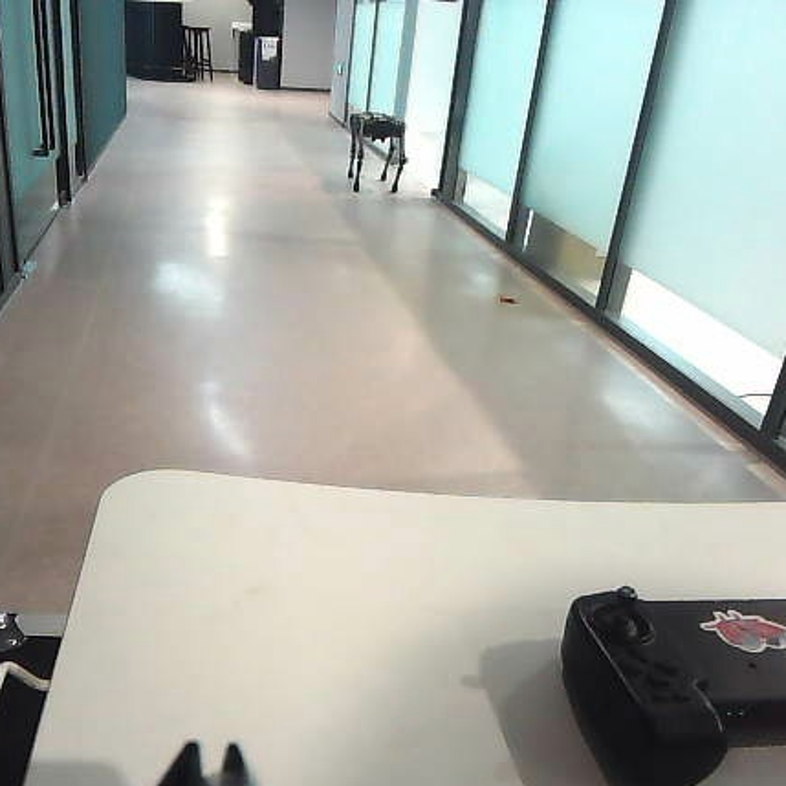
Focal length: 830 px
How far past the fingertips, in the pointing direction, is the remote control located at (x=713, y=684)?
Looks like 23.8 centimetres.
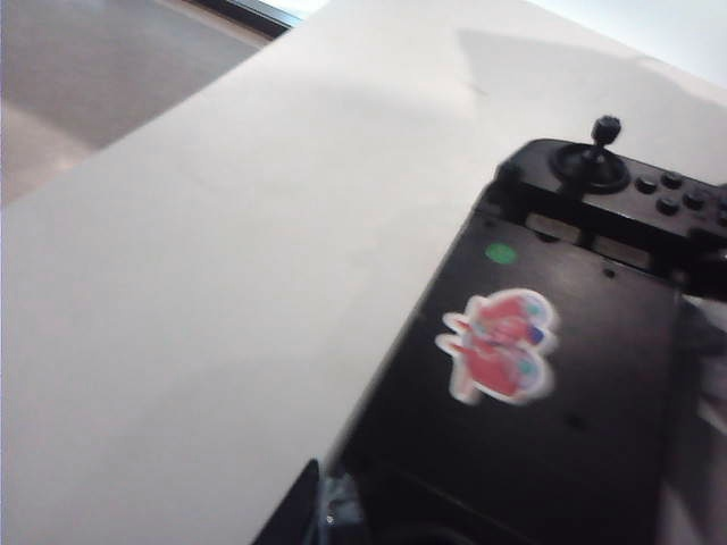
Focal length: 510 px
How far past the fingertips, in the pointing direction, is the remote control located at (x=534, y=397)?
Looks like 4.9 centimetres.
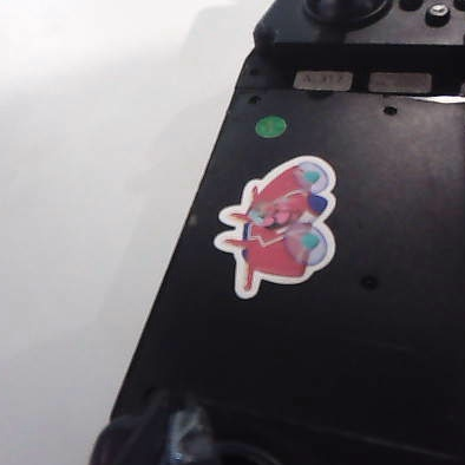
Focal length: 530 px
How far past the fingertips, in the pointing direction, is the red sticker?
Looks like 6.4 centimetres.
